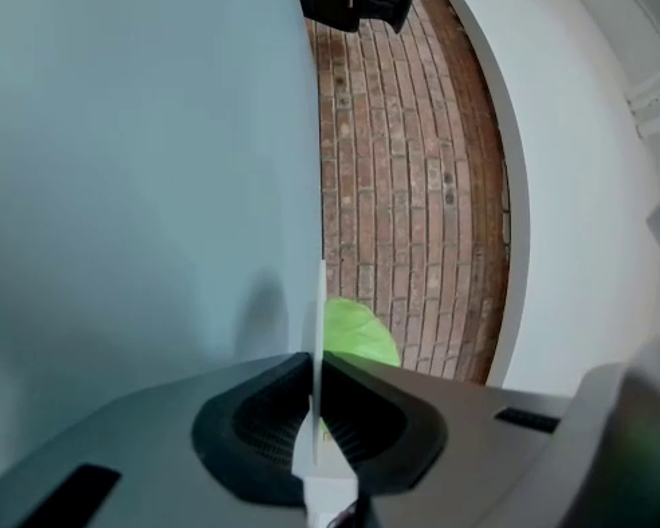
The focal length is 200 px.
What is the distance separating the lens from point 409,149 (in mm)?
587

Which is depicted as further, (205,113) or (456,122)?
(456,122)

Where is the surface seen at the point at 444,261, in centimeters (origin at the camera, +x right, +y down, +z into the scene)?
(37.9, -0.4, 62.9)

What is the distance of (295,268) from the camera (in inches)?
12.62

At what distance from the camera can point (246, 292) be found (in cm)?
15.8

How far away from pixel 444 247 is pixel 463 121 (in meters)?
0.462

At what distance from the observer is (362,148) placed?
0.594 m

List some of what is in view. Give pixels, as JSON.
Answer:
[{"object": "bowl", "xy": [322, 306]}, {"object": "vegetable", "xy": [354, 333]}]

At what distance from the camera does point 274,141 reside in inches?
8.21

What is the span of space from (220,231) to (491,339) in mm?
927

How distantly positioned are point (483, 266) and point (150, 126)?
2.736 ft

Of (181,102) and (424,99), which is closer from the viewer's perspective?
(181,102)

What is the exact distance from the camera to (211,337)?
109 millimetres

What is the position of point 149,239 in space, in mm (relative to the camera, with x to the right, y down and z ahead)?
(-75, -10, 65)

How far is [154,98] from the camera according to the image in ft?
0.175

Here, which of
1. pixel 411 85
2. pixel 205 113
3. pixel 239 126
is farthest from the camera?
pixel 411 85

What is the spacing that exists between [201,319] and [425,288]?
2.195 feet

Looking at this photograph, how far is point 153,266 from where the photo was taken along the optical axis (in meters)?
0.068
